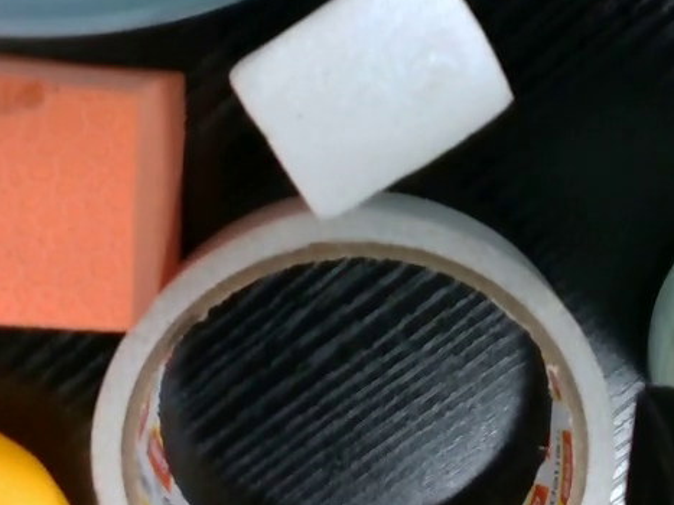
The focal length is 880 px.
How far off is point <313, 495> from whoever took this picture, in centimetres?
It's 8.9 cm away.
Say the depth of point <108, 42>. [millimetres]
156 mm, roughly.
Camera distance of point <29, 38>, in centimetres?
It's 15.5 cm away.
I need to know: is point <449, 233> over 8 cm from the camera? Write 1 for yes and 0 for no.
1
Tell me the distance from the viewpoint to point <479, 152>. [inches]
I'd estimate 6.5 in.
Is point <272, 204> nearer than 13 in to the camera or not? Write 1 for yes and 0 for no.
1
